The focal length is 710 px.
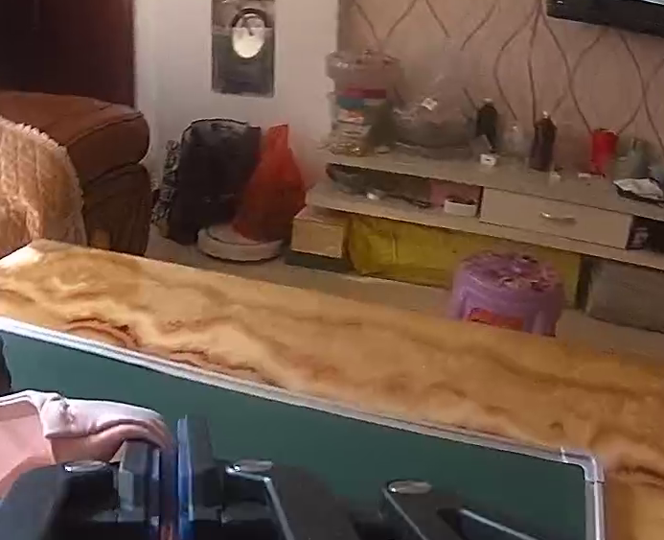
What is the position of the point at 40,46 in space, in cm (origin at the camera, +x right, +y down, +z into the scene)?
(-126.5, -101.3, 289.2)

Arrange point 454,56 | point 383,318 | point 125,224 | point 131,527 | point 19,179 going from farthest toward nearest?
point 454,56 > point 125,224 > point 19,179 > point 383,318 > point 131,527

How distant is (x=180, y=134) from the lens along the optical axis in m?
2.582

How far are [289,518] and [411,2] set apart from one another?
7.738 ft

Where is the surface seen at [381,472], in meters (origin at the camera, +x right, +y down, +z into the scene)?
(0.049, 0.180, 0.627)

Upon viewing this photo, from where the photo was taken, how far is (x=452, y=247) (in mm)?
2168

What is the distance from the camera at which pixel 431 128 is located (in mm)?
2179

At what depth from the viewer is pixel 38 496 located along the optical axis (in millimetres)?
84

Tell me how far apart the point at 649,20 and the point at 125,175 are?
1.637 meters

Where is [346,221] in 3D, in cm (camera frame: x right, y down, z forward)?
(4.7, -15.3, 225.6)

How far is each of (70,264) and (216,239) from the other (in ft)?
4.066

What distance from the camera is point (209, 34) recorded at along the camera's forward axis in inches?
95.65

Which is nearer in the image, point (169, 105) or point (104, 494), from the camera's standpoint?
point (104, 494)

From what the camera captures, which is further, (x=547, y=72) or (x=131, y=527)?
(x=547, y=72)

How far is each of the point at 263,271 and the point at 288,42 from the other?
2.601ft

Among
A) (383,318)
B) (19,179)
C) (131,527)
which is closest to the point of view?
(131,527)

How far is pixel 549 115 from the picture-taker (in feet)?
7.433

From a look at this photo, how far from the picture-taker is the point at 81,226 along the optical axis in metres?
1.615

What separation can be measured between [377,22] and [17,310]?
1.746 meters

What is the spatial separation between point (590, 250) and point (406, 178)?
619 mm

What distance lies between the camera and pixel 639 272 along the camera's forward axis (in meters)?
2.034

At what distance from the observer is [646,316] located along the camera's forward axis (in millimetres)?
2068

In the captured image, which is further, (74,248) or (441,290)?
(441,290)
